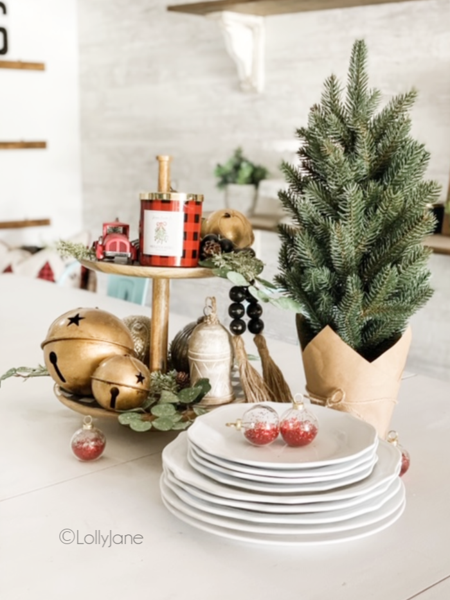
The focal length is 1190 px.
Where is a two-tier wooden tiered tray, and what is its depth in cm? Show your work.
Location: (157, 299)
Endpoints: (143, 266), (166, 369)
Size in pixels = sqrt((166 - 143)^2 + (369 - 266)^2) = 106 px
Actual size ≈ 15.1 cm
Distance from the camera = focal length * actual size / size in pixels = 1190 * 15.1 / 106 = 169.5 cm
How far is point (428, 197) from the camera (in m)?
1.555
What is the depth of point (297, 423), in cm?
145.3
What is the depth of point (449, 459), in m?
1.606
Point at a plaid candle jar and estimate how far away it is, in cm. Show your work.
Location: (170, 229)
Endpoints: (166, 266), (173, 192)
Size in pixels = sqrt((173 - 166)^2 + (266 - 192)^2) = 74 px
Actual size ≈ 10.2 cm
Distance from the camera = focal length * actual size / size in pixels = 1190 * 10.2 / 74 = 164.0 cm
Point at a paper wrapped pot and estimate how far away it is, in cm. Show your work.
Location: (353, 377)
Endpoints: (302, 352), (396, 396)
Size in pixels = sqrt((396 - 302)^2 + (396 - 352)^2) = 104 px
Actual size ≈ 13.7 cm
Distance from the camera = focal length * actual size / size in pixels = 1190 * 13.7 / 104 = 156.8 cm
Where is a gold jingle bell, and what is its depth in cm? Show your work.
Location: (83, 346)
Endpoints: (50, 374), (117, 317)
Size in pixels = sqrt((117 - 50)^2 + (374 - 317)^2) = 88 px
Actual size ≈ 12.3 cm
Distance from the camera = focal length * actual size / size in pixels = 1190 * 12.3 / 88 = 166.3 cm
